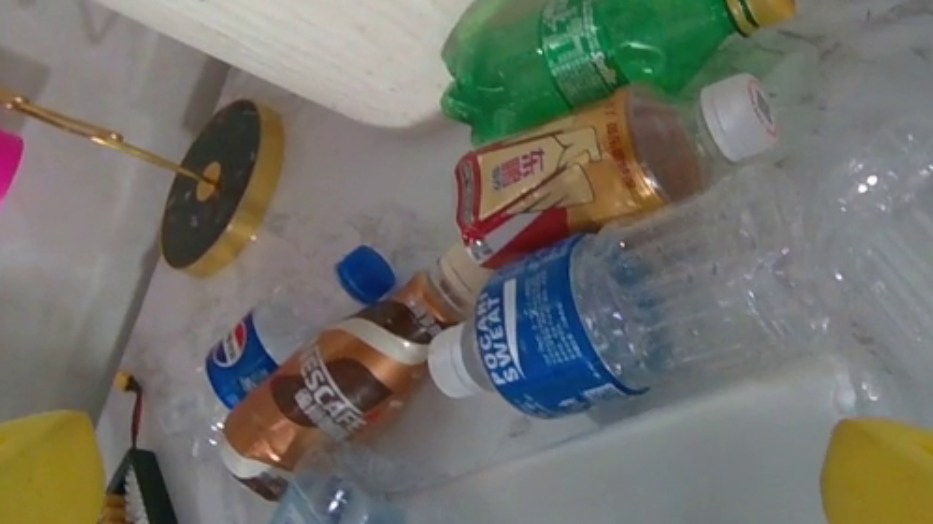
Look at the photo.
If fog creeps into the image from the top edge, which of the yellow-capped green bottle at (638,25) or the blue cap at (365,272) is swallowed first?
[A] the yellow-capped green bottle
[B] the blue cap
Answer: [A]
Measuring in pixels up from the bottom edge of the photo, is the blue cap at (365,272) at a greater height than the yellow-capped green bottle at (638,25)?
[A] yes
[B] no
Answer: [B]
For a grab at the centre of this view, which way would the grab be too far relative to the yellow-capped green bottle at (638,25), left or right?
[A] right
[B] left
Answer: [B]
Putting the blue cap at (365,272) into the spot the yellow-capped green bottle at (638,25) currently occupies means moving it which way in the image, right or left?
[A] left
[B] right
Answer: [B]
